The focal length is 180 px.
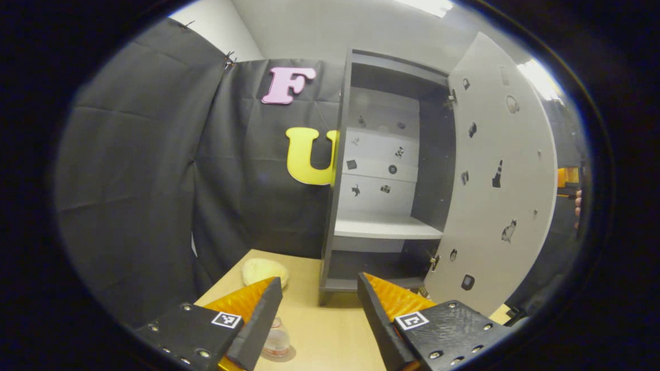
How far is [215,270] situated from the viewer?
2.737 feet

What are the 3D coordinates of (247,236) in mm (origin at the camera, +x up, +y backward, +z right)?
(-318, -879, -451)

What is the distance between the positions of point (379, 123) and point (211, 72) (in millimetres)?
1084

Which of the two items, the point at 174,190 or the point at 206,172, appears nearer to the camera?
the point at 174,190

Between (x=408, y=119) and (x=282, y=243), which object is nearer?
(x=408, y=119)

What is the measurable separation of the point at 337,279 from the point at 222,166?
819 mm

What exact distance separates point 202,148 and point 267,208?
554 mm

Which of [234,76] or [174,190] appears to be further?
[234,76]

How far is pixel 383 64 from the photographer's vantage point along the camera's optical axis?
0.43 m

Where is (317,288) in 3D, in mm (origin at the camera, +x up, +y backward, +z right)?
(-484, -633, -49)

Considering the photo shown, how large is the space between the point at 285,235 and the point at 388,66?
0.96 m

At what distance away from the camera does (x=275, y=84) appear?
2.880ft

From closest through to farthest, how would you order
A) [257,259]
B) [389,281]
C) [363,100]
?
[389,281]
[257,259]
[363,100]

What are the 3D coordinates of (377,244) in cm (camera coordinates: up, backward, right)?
(-30.5, -75.7, 22.1)

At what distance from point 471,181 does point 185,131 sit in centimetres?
121.2

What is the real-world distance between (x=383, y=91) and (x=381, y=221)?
2.133 feet

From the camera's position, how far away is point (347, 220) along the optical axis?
0.59 meters

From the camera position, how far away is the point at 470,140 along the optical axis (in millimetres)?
376

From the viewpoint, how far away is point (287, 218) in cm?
87.4

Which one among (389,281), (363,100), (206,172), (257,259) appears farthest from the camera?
(206,172)

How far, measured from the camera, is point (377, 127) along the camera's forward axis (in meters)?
0.74

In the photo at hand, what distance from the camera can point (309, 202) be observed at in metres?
0.88

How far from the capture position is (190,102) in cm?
65.1
